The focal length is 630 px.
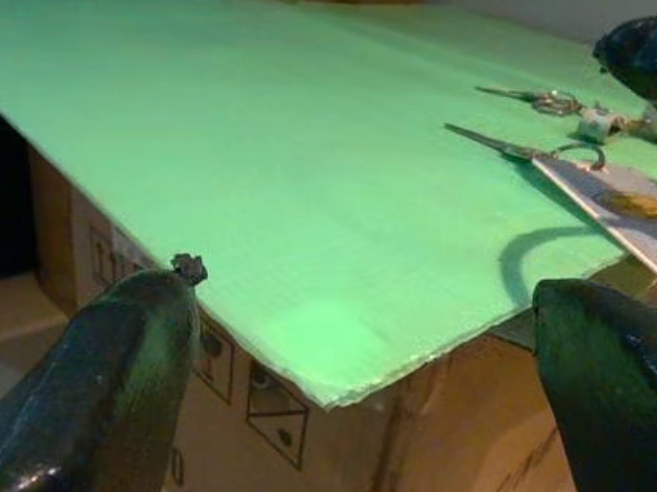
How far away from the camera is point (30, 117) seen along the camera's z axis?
254mm

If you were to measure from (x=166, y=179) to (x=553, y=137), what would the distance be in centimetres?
20.5

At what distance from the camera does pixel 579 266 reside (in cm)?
19.9

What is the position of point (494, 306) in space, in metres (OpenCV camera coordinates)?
(0.046, 0.017, 0.175)

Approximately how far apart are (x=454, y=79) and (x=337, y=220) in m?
0.24

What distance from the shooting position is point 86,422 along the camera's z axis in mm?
61

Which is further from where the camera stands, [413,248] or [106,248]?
[106,248]

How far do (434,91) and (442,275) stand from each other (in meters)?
0.22

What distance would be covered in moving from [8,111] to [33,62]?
0.08m

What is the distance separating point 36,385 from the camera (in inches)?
2.55

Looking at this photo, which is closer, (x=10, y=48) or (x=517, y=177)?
(x=517, y=177)

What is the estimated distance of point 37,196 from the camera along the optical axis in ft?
3.06

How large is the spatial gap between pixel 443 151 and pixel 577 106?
14.9 centimetres

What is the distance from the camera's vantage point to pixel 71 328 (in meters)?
0.07

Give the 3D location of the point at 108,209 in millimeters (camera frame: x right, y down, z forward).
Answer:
(-70, -11, 195)

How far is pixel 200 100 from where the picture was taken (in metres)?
0.30

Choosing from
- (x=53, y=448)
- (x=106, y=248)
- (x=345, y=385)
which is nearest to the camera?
(x=53, y=448)

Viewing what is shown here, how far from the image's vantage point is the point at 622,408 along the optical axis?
75 millimetres

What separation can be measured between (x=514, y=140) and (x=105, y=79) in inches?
8.13

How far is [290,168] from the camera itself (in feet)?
0.79

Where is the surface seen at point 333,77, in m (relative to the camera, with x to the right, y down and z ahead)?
(0.003, -0.101, 0.372)

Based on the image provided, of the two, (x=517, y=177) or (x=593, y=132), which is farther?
(x=593, y=132)

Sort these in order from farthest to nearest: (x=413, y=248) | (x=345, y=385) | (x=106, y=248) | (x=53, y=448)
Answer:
1. (x=106, y=248)
2. (x=413, y=248)
3. (x=345, y=385)
4. (x=53, y=448)
